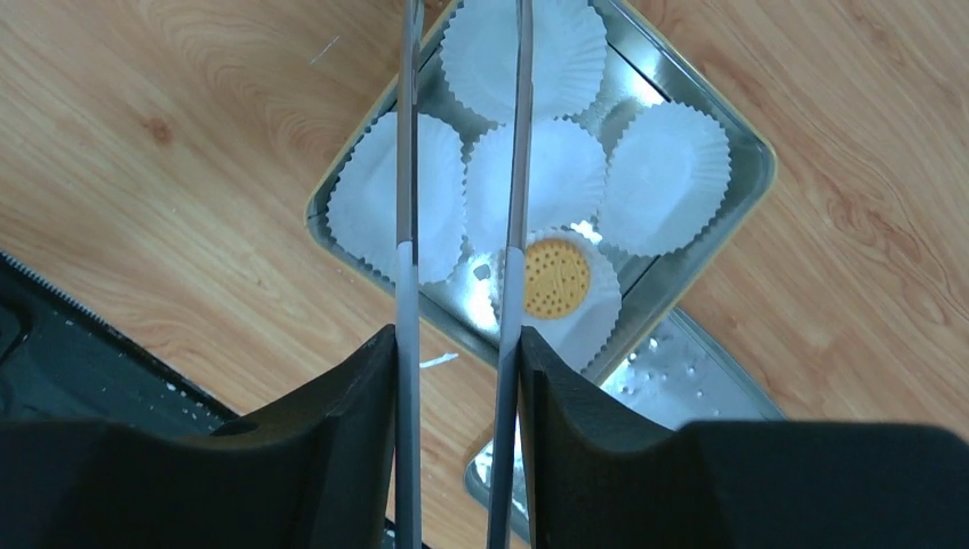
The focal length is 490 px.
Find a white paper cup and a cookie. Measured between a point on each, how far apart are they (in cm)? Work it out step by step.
White paper cup: pixel (361, 208), depth ≈ 26.4 cm
Cookie: pixel (557, 265), depth ≈ 29.0 cm
Gap in the image plane ≈ 11.3 cm
Depth gap = 29.0 - 26.4 = 2.6 cm
Straight-line distance = √(gap in the image plane² + depth gap²) = √(11.3² + 2.6²) = 11.6 cm
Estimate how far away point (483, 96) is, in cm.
26.5
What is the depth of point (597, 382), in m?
0.277
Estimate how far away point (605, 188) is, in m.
0.282
